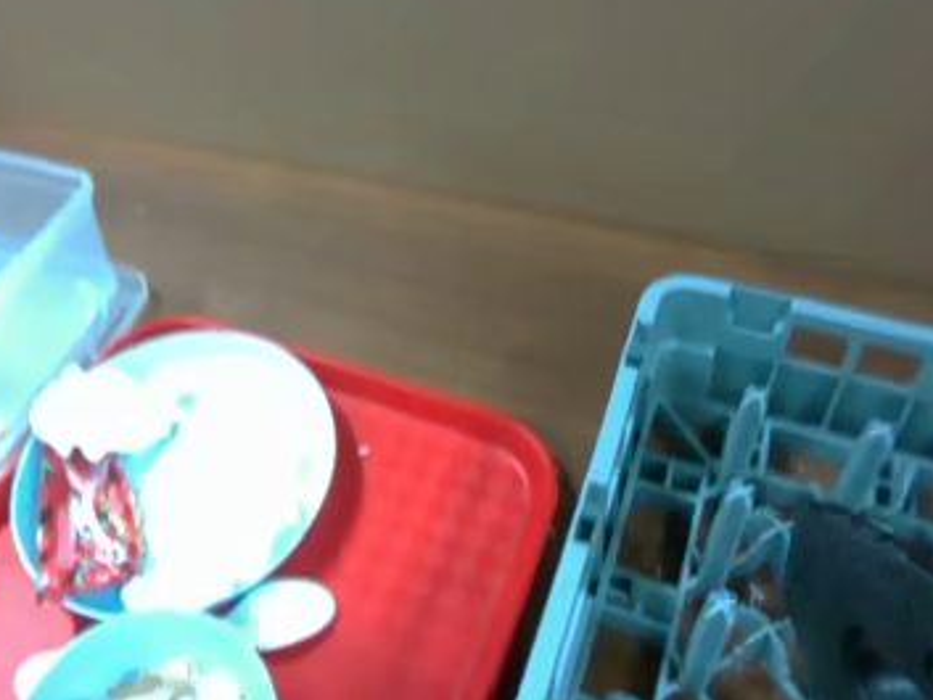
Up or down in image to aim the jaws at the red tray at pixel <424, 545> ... down
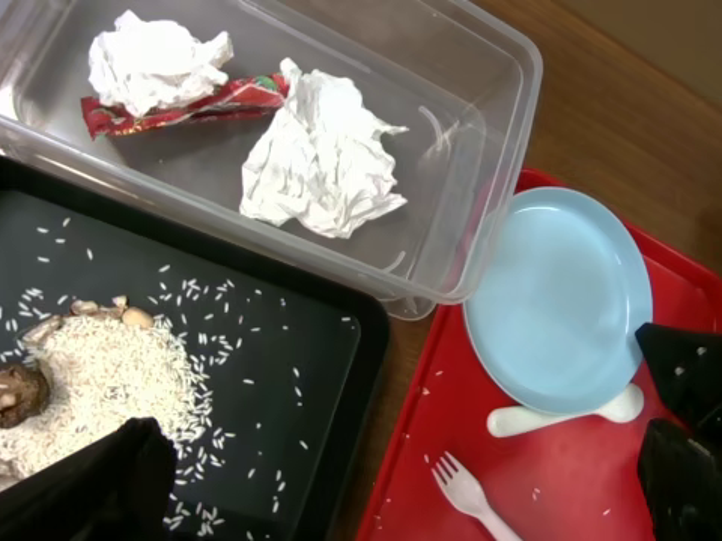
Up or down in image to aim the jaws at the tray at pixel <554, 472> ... down
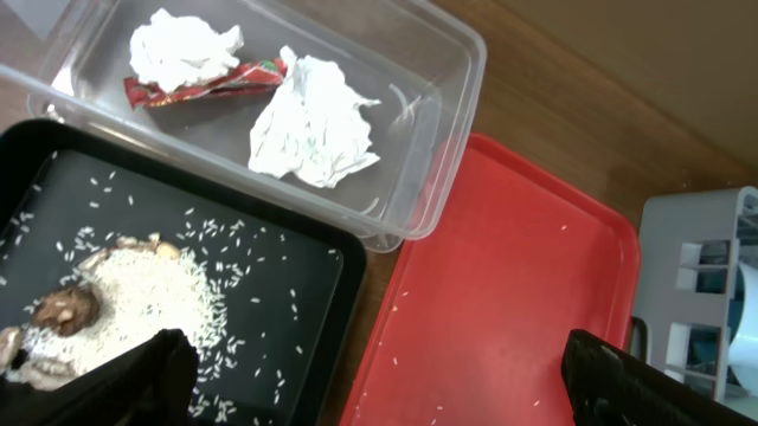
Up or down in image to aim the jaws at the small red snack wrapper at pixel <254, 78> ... up
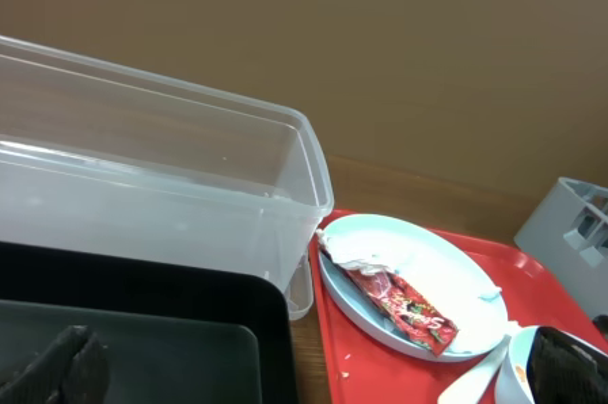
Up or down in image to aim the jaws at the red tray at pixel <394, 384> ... down
